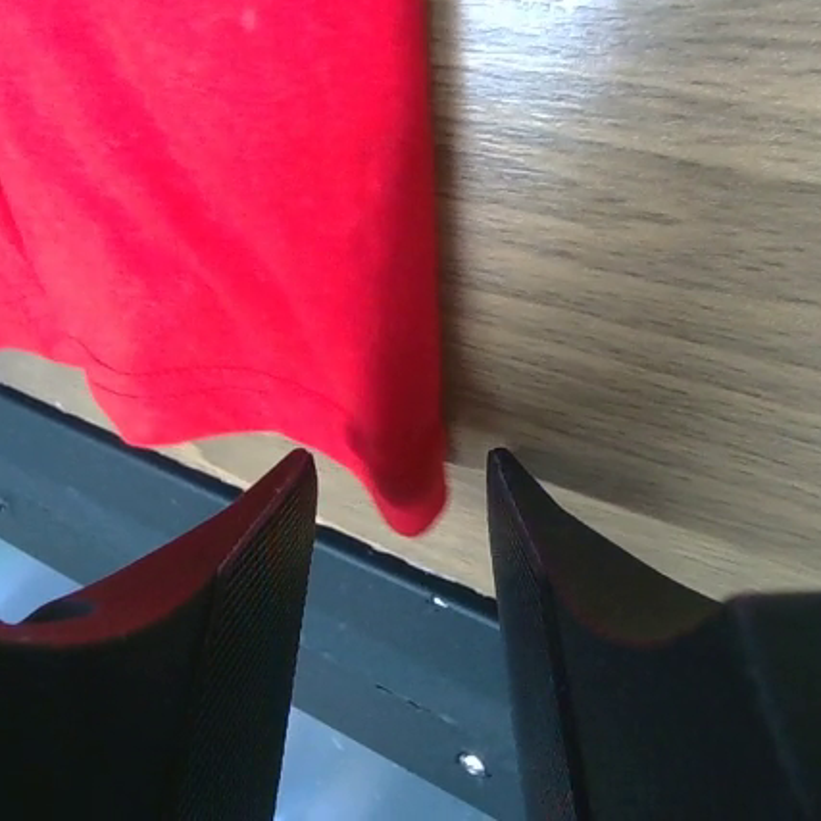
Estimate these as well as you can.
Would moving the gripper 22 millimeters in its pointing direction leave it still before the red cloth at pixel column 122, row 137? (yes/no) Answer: Yes
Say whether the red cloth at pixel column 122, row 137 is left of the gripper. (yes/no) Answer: Yes
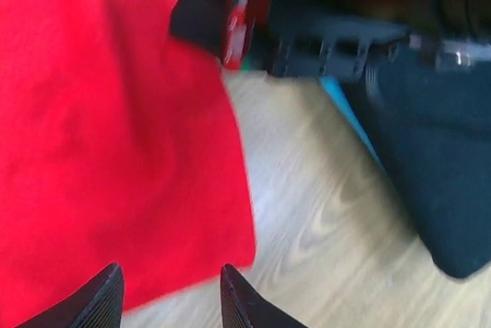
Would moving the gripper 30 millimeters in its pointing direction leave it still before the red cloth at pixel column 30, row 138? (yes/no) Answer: Yes
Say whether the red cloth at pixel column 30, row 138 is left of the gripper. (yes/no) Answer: Yes
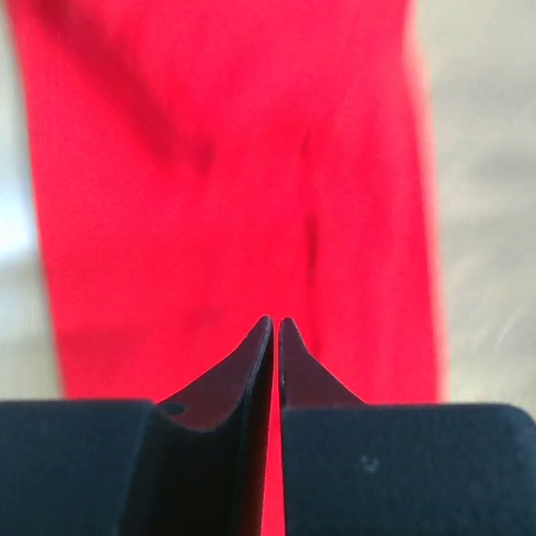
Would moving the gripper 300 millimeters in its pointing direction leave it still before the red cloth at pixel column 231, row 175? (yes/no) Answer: No
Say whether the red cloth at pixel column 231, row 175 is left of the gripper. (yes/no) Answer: Yes
